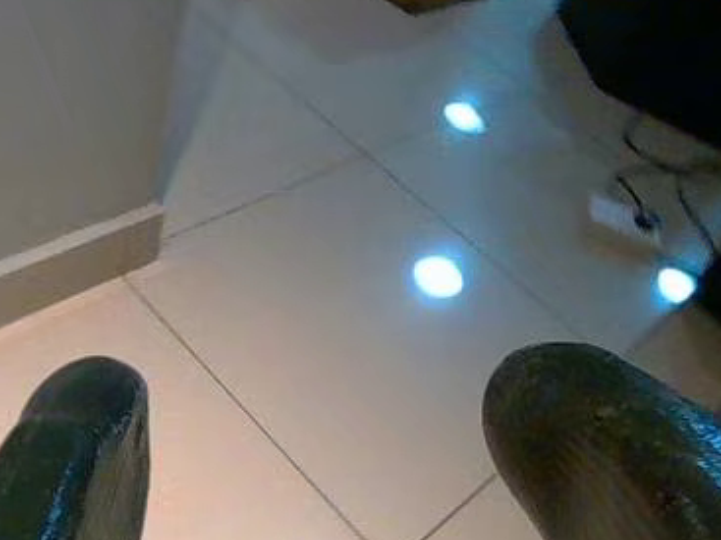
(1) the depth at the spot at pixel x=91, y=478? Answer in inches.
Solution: It's roughly 3 in from the lens.
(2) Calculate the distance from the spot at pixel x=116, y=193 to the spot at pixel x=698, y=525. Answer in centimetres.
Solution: About 94 cm.
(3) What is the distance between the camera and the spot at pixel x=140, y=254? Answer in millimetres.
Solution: Approximately 1027 mm.
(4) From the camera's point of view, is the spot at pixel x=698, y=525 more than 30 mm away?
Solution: yep
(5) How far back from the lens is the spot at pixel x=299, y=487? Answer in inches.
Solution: About 35 in from the camera.
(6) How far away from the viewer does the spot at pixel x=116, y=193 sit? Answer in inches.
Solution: It's about 37 in away.
